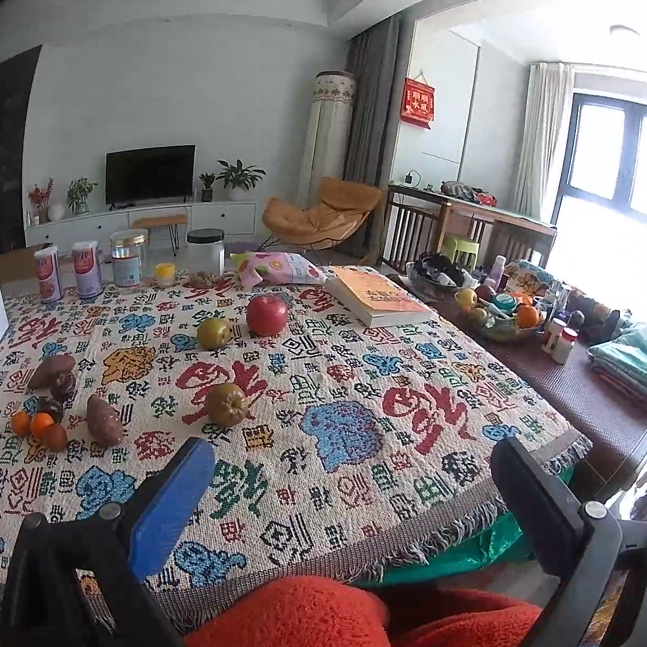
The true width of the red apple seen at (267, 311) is 2.6in.
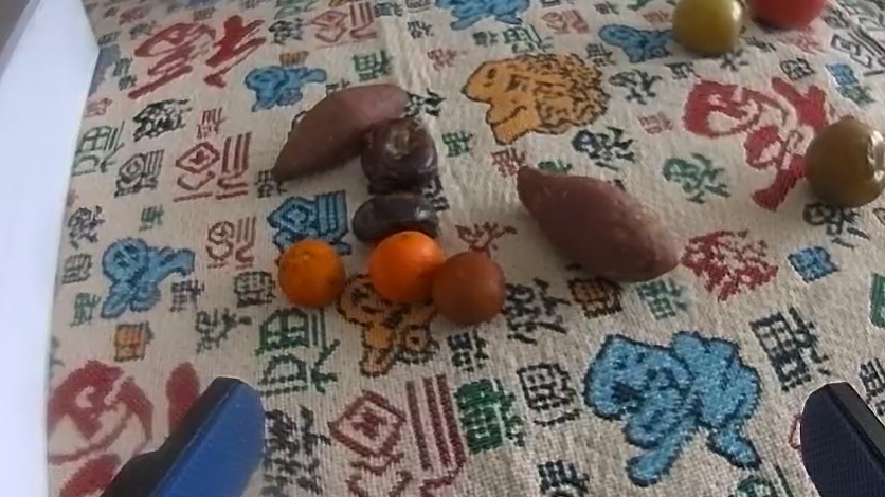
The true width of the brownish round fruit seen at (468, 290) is 1.2in.
